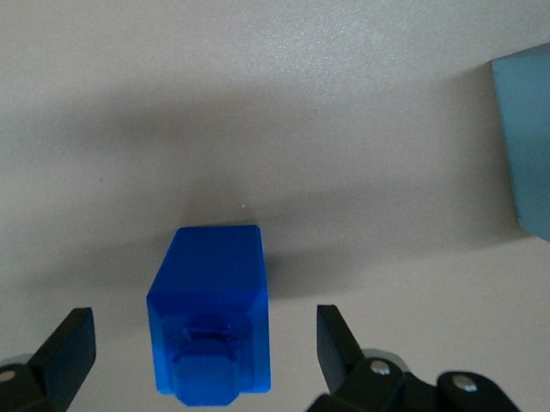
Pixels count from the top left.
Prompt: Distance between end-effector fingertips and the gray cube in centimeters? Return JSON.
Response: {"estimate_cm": 16.0}

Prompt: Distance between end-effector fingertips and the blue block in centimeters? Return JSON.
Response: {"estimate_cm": 1.4}

